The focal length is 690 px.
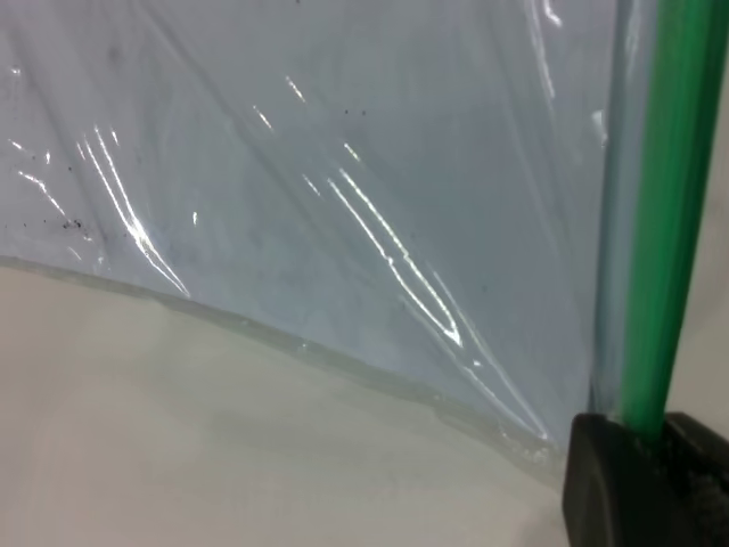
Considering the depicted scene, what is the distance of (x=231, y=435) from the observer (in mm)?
187

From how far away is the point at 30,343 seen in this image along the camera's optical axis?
210 millimetres

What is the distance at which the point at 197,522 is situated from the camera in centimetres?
18.4

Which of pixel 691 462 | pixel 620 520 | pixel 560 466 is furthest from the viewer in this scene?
pixel 560 466

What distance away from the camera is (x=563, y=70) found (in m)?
0.202

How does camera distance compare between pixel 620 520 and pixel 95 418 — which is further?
pixel 95 418

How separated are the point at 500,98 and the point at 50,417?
0.161m

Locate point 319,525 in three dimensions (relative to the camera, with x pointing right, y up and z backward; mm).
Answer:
(-10, -62, -175)

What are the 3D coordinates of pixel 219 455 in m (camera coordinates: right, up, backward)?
(-0.037, -0.047, -0.186)

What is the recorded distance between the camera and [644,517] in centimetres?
9.2

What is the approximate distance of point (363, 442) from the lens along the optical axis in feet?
0.590

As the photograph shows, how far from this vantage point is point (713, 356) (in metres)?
0.171

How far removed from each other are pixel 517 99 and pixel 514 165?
0.072 feet

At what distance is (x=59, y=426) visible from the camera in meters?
0.198

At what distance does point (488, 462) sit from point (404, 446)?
0.069 feet

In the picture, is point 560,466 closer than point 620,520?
No

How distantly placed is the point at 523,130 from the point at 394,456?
0.099 metres
